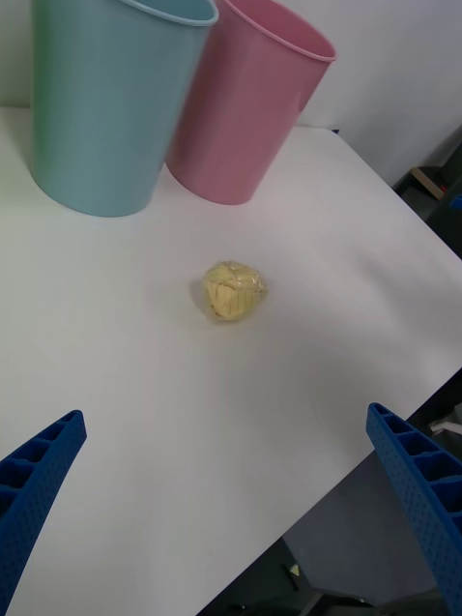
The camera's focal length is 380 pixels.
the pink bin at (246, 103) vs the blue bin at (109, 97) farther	The pink bin.
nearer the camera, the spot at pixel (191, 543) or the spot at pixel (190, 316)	The spot at pixel (191, 543).
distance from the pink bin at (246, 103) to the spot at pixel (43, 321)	13.2 in.
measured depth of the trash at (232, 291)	15.5 in.
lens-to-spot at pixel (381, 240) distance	28.0 in.
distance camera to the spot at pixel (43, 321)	13.5 in.
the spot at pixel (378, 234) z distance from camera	28.3 in.
